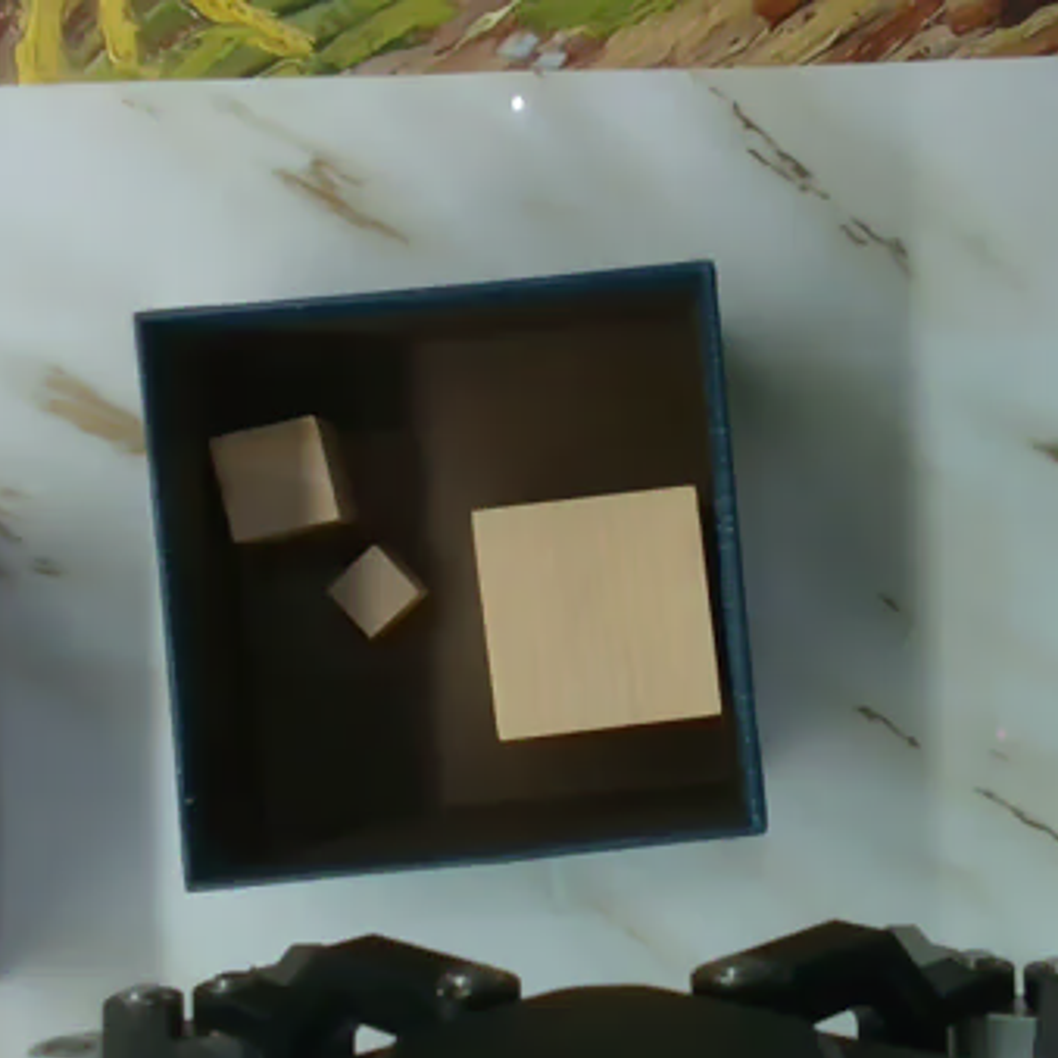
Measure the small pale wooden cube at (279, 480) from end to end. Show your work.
Actual size ≈ 3.3 cm
Endpoints: (223, 493), (342, 466)
Size in the image = √((342 − 223)² + (493 − 466)²) = 122 px
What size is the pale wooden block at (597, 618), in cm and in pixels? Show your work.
Actual size ≈ 6.0 cm
Endpoints: (583, 500), (611, 727)
Size in the image = √((611 − 583)² + (727 − 500)²) = 229 px
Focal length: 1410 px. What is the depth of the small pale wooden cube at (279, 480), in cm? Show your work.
Distance from the camera = focal length × actual size ÷ size in the image = 1410 × 3.3 ÷ 122 = 38.1 cm
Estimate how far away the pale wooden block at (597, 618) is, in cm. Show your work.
Distance from the camera = focal length × actual size ÷ size in the image = 1410 × 6.0 ÷ 229 = 36.9 cm
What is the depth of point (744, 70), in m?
0.427
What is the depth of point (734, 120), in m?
0.427
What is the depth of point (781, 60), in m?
0.427
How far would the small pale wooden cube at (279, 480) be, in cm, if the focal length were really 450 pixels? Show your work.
Distance from the camera = focal length × actual size ÷ size in the image = 450 × 3.3 ÷ 122 = 12.2 cm
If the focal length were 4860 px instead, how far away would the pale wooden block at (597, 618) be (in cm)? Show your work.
Distance from the camera = focal length × actual size ÷ size in the image = 4860 × 6.0 ÷ 229 = 127.3 cm
